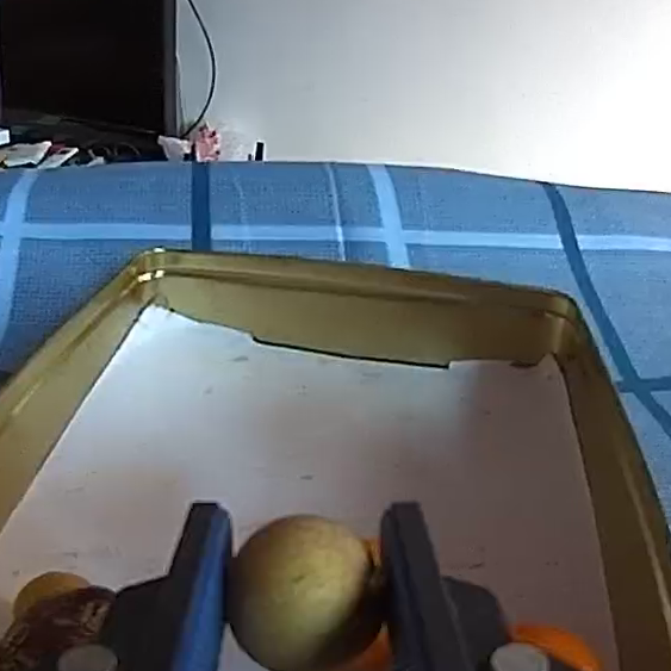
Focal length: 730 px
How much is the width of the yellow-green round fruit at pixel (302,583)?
2.3 cm
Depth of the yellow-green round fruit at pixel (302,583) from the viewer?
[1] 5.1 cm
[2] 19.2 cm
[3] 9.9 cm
[3]
